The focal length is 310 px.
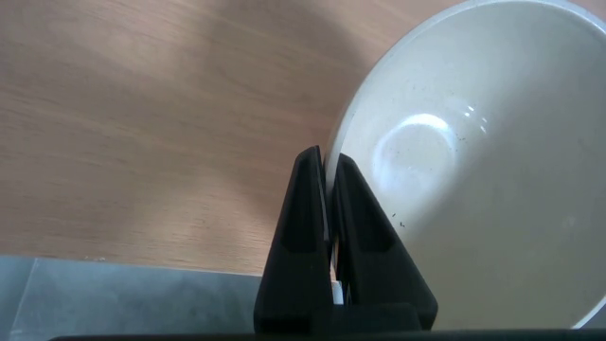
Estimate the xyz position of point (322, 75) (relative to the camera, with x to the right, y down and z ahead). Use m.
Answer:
(0.014, -0.065, 0.206)

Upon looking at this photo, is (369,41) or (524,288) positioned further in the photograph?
(369,41)

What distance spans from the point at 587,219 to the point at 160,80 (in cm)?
21.6

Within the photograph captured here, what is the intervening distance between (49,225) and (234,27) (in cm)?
13.9

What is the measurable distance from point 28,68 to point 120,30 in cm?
4.4

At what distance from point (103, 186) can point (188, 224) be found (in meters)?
0.039

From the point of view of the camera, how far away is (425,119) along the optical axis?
16.1 centimetres

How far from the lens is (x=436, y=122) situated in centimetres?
16.3

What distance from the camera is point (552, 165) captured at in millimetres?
150

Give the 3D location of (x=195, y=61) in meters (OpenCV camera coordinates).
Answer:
(-0.058, -0.061, 0.167)

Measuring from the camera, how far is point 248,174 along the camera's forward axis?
16.3 cm

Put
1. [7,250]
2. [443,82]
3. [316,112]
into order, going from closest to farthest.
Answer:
[7,250] < [443,82] < [316,112]

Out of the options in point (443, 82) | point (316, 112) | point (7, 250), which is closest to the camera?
point (7, 250)

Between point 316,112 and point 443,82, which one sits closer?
point 443,82

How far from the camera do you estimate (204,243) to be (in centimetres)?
14.4

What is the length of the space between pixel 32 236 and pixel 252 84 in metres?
0.123

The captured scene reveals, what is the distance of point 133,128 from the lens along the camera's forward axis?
0.470 ft

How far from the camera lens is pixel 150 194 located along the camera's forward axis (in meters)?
0.139

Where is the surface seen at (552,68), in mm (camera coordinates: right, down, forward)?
(109, -45, 132)

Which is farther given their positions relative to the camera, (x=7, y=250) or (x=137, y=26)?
(x=137, y=26)

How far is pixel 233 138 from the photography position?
0.165m

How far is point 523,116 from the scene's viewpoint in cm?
15.3

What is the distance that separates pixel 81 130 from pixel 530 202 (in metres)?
0.218
